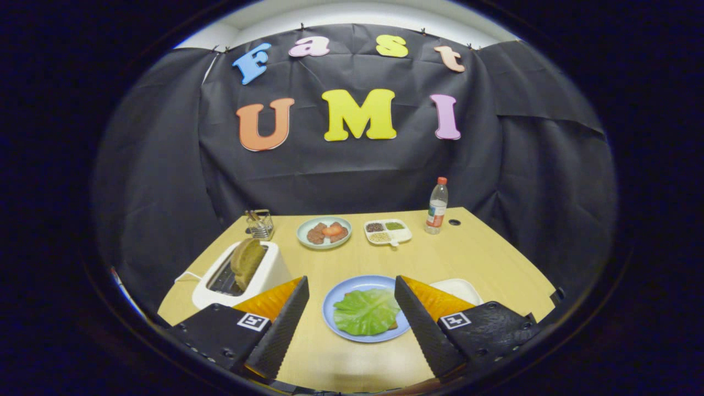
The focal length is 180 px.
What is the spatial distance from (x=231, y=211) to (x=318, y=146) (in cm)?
65.5

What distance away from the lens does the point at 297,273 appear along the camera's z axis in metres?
0.447

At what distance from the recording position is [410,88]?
0.705 m

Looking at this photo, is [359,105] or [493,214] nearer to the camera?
[359,105]

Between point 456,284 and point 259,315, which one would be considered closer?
point 259,315

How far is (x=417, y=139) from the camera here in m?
0.823

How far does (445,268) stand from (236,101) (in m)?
1.261

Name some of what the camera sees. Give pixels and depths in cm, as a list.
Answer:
- tray (458,288): 34.1 cm
- toaster (275,269): 26.9 cm
- bread slice (246,263): 22.2 cm
- blue plate (335,296): 34.7 cm
- table (484,258): 43.8 cm

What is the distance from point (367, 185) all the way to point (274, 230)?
512mm

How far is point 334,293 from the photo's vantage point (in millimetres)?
352

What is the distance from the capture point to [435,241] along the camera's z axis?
57.3cm

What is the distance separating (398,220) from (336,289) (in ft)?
1.416

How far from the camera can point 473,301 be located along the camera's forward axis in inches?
11.01

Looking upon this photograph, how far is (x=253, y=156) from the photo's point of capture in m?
0.766

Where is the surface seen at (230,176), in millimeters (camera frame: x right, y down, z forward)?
(-677, -156, 758)

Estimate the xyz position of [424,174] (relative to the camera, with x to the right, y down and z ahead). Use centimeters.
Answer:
(36.5, -17.6, 90.3)

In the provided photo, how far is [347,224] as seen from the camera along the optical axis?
68.0 cm

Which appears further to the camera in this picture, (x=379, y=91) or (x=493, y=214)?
(x=493, y=214)
